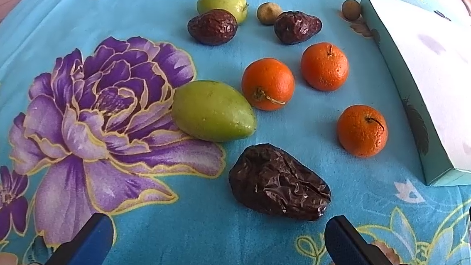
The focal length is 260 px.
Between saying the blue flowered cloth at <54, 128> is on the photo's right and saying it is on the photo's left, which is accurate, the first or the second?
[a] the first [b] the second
[b] the second
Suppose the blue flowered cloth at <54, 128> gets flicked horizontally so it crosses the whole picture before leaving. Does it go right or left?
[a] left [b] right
[b] right
